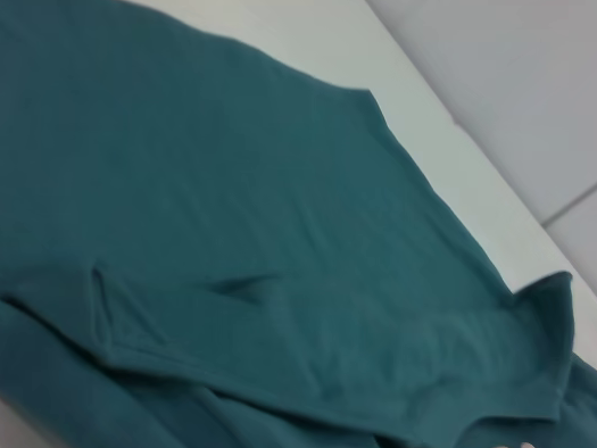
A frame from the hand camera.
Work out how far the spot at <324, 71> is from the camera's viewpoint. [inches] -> 27.7
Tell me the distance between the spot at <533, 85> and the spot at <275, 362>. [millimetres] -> 736
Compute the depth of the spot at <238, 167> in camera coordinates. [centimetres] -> 43.2
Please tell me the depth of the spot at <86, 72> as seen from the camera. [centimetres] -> 38.2
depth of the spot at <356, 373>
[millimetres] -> 365
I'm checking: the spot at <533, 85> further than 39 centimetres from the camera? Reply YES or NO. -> YES.
